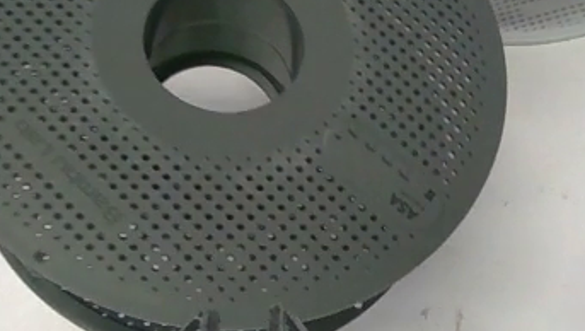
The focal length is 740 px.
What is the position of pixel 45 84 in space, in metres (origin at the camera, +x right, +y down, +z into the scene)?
(-0.080, -0.026, 0.236)

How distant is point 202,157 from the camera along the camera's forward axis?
9.24 inches

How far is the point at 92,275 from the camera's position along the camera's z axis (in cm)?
21.2

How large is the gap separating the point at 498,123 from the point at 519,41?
189mm

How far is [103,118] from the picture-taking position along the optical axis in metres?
0.23

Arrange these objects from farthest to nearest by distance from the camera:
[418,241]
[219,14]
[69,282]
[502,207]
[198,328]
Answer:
[502,207] > [219,14] > [418,241] > [69,282] > [198,328]

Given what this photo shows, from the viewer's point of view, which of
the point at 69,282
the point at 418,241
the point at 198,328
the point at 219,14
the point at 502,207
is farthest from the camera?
the point at 502,207

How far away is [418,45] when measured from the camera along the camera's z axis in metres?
0.26

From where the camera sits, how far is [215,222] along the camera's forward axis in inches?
8.90

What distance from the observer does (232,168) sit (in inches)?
9.24

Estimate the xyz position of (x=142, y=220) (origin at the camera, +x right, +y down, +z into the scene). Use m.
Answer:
(-0.046, 0.017, 0.222)

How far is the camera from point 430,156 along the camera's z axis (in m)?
0.25

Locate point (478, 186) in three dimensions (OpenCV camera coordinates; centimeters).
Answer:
(6.1, 0.8, 24.7)

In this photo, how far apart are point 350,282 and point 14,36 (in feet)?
0.44

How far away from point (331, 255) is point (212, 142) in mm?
52

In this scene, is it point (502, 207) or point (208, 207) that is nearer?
point (208, 207)

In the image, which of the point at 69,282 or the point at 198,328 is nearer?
the point at 198,328

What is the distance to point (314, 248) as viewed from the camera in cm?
22.8

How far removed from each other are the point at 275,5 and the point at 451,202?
0.09 metres

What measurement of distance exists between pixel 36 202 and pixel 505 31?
11.98 inches

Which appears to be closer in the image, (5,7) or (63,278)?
(63,278)

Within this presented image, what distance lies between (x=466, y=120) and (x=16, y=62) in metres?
0.15

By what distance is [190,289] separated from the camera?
21.5 centimetres
